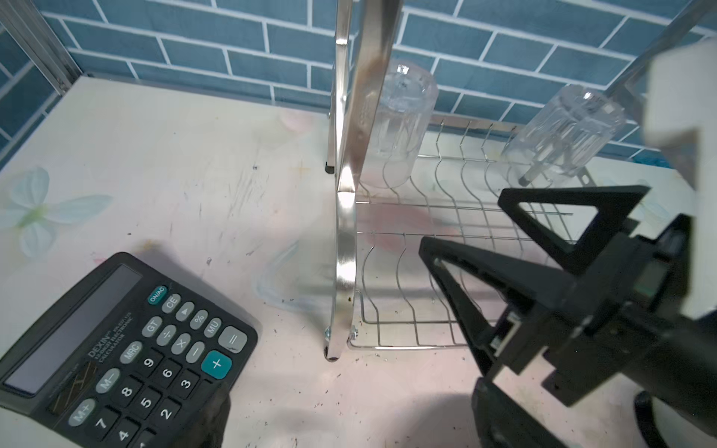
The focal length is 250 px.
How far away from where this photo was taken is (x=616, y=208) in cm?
14.9

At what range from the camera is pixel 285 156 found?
35.8 cm

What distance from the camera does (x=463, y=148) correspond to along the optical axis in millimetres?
421

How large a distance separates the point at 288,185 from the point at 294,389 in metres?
0.225

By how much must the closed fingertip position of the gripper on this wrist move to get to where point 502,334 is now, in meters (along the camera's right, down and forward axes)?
(0.073, -0.012, 0.024)

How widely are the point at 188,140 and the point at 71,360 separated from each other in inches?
10.50

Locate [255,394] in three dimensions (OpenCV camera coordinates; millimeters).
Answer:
(-84, 125, 226)

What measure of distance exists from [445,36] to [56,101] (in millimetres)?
543

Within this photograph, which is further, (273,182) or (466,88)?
(466,88)

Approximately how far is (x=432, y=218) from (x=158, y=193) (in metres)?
0.348

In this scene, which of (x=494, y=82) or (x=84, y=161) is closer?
(x=84, y=161)

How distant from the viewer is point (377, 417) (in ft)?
0.759

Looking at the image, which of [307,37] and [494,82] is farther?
[494,82]

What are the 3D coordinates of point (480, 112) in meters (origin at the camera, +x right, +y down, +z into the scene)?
(0.229, -0.215, 0.439)

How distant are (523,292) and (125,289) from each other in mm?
293

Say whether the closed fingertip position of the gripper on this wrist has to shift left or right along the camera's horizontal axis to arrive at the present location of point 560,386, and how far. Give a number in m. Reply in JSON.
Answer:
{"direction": "right", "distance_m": 0.097}

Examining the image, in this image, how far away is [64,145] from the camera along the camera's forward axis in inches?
12.51

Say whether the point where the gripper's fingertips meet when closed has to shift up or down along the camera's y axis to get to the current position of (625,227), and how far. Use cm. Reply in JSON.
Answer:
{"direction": "up", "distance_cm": 6.1}

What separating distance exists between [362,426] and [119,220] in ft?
1.079

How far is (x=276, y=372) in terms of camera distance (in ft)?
0.776

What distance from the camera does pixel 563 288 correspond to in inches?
3.80

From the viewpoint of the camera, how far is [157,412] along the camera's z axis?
0.197 meters

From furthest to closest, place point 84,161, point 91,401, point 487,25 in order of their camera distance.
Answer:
point 487,25 > point 84,161 > point 91,401

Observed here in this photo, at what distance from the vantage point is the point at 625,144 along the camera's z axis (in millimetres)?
479

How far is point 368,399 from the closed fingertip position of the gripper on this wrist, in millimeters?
167

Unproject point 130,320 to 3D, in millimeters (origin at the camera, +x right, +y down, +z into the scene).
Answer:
(-187, 60, 215)

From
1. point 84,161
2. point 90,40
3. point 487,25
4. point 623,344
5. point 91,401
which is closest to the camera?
point 623,344
